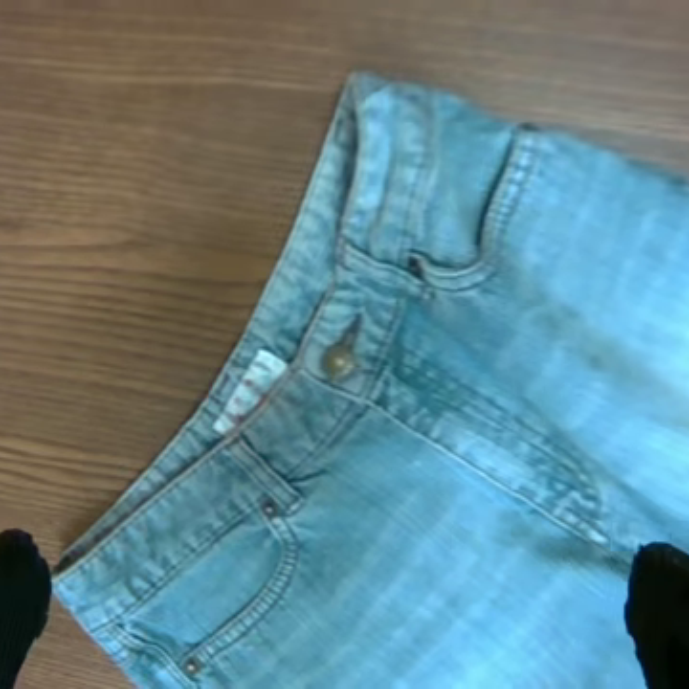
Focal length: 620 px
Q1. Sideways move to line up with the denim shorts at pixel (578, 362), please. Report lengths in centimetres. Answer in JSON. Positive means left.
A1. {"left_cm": -12.6}

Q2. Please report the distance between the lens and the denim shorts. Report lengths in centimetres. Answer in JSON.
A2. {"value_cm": 32.4}

